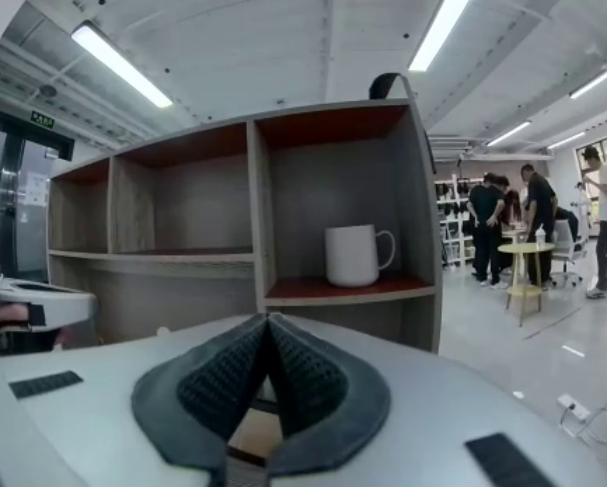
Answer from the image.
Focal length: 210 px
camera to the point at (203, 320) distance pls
45.3 cm
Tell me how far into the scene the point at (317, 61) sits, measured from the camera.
183.1 cm
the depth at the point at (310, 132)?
34.3 cm
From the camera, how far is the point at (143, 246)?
40.2 cm
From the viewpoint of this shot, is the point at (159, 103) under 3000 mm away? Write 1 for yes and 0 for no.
1
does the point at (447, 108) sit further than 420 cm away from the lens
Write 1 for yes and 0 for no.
0
